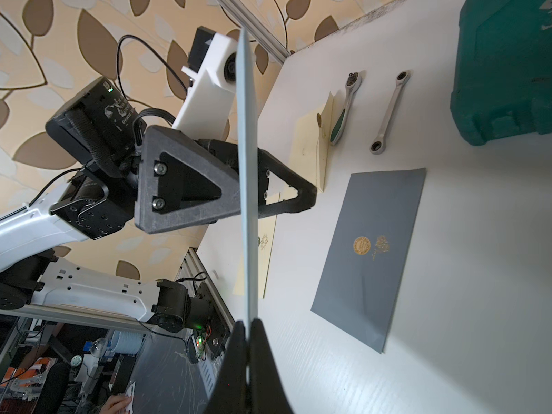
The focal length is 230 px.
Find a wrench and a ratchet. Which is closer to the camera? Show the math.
Wrench: pixel (377, 147), depth: about 37.1 cm
Ratchet: pixel (354, 79), depth: about 45.9 cm
Comparison: 37.1 < 45.9
Answer: wrench
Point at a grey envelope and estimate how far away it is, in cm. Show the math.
Pixel: (361, 275)
Edges: (331, 241), (404, 261)
Apparent size = sqrt((404 - 331)^2 + (261 - 241)^2) = 76 px
Real size: about 10.3 cm
Distance from the camera = focal length * real size / apparent size = 230 * 10.3 / 76 = 31.2 cm
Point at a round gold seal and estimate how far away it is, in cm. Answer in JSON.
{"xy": [361, 245], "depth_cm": 33.2}
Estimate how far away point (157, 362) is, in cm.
72.5
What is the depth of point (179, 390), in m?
0.56
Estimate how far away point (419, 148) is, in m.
0.32
